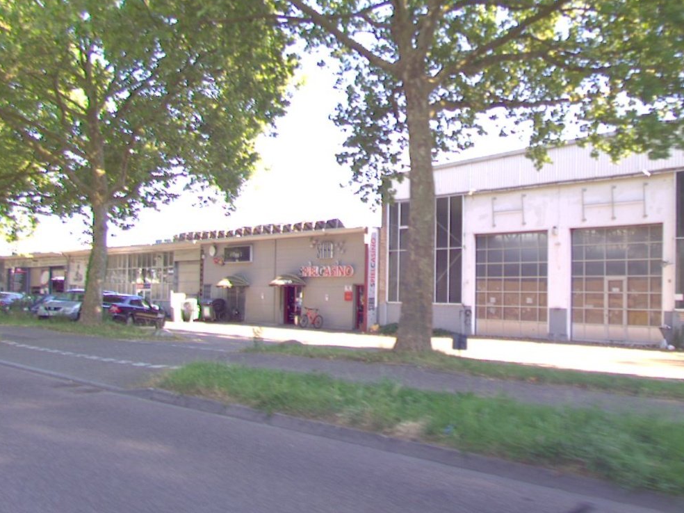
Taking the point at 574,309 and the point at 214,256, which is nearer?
the point at 574,309

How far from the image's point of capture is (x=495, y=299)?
30.0 meters

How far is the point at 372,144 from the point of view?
19835 millimetres

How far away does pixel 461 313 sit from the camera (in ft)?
44.2

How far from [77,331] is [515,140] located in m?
19.0

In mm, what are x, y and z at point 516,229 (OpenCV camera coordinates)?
(7564, -1163, 29406)

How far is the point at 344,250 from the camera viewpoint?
3746 cm

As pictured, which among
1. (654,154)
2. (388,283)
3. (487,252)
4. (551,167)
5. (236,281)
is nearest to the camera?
(654,154)

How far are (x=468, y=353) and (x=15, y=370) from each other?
6667 millimetres

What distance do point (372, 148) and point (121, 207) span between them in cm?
1635

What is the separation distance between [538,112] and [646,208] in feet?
26.2

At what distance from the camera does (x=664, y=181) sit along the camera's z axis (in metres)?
24.1

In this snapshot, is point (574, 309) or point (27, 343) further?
point (574, 309)

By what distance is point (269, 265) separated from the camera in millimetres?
42286

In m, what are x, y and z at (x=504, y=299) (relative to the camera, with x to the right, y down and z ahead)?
(7.12, 1.82, 29.70)

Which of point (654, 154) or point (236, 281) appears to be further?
point (236, 281)

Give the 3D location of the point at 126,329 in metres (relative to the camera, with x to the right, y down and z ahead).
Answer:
(-5.17, 1.73, 17.85)

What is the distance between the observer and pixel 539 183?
1110 inches

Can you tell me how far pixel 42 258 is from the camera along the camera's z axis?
232ft

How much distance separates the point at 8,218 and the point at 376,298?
29781mm

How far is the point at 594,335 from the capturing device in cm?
2191

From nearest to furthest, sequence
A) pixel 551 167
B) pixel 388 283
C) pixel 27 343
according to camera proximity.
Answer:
pixel 27 343, pixel 551 167, pixel 388 283

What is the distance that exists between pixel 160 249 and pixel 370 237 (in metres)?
23.1
